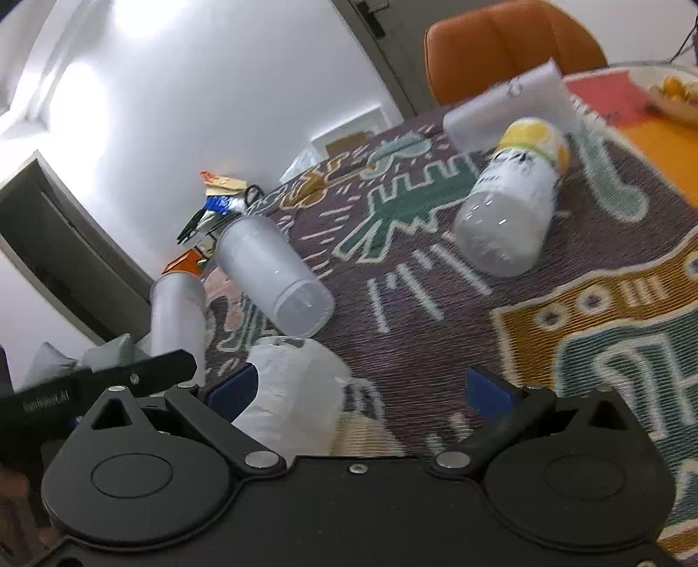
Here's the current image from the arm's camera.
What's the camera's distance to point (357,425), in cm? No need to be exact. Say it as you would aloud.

twenty centimetres

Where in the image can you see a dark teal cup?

dark teal cup not visible

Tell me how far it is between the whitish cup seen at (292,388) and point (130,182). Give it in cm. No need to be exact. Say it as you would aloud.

two hundred sixty-one centimetres

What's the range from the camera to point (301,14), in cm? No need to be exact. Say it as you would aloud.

one hundred twenty centimetres

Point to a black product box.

not found

